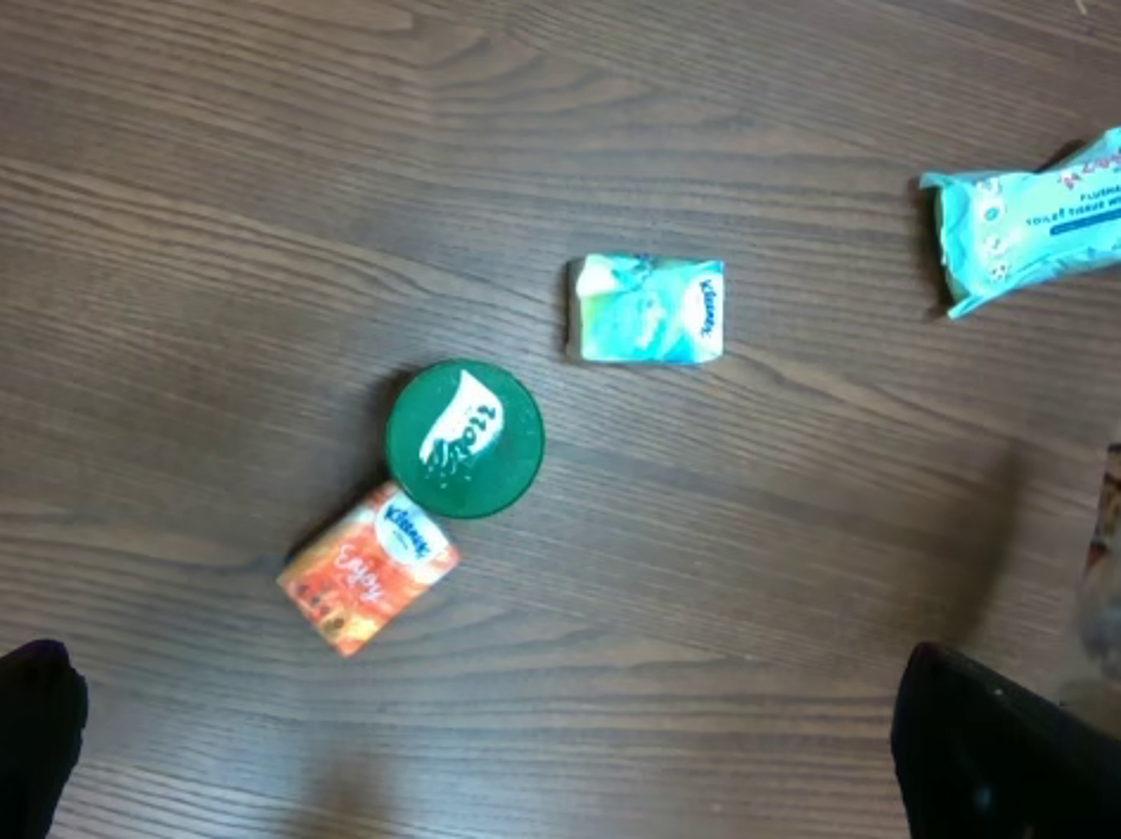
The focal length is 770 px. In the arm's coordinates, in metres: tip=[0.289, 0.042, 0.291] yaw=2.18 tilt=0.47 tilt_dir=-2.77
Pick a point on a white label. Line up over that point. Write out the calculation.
White label: at (408, 532)
Spot straight below the gripper: (386, 481)
Error right in the image ≈ 0.011 m
Error up in the image ≈ -0.023 m
Image right, in the arm's axes = (cos(yaw), sin(yaw)) = (cos(2.18), sin(2.18)) = (-0.572, 0.820)
Image up, in the arm's axes = (-sin(yaw), cos(yaw)) = (-0.820, -0.572)
Move = error right × image right + error up × image up = 0.011 × (-0.572, 0.820) + (-0.023) × (-0.820, -0.572) = (0.013, 0.022) m
New position = tip + move = (0.289, 0.042) + (0.013, 0.022) = (0.302, 0.064) m
Distance to move = √(0.013² + 0.022²) = 0.026 m
Lined up before the move (within 0.02 m)? 0.026 ≥ 0.02, so no
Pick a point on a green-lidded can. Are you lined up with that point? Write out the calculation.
Green-lidded can: at (465, 439)
Spot straight below the gripper: (386, 481)
Error right in the image ≈ 0.030 m
Error up in the image ≈ 0.023 m
Image right, in the arm's axes = (cos(yaw), sin(yaw)) = (cos(2.18), sin(2.18)) = (-0.572, 0.820)
Image up, in the arm's axes = (-sin(yaw), cos(yaw)) = (-0.820, -0.572)
Move = error right × image right + error up × image up = 0.030 × (-0.572, 0.820) + 0.023 × (-0.820, -0.572) = (-0.036, 0.011) m
New position = tip + move = (0.289, 0.042) + (-0.036, 0.011) = (0.253, 0.053) m
Distance to move = √((-0.036)² + 0.011²) = 0.038 m
Lined up (within 0.02 m)? 0.038 ≥ 0.02, so no
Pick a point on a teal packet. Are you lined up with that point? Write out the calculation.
Teal packet: at (1034, 226)
Spot straight below the gripper: (386, 481)
Error right in the image ≈ 0.329 m
Error up in the image ≈ 0.130 m
Image right, in the arm's axes = (cos(yaw), sin(yaw)) = (cos(2.18), sin(2.18)) = (-0.572, 0.820)
Image up, in the arm's axes = (-sin(yaw), cos(yaw)) = (-0.820, -0.572)
Move = error right × image right + error up × image up = 0.329 × (-0.572, 0.820) + 0.130 × (-0.820, -0.572) = (-0.295, 0.195) m
New position = tip + move = (0.289, 0.042) + (-0.295, 0.195) = (-0.006, 0.237) m
Distance to move = √((-0.295)² + 0.195²) = 0.354 m
Lined up (within 0.02 m)? 0.354 ≥ 0.02, so no
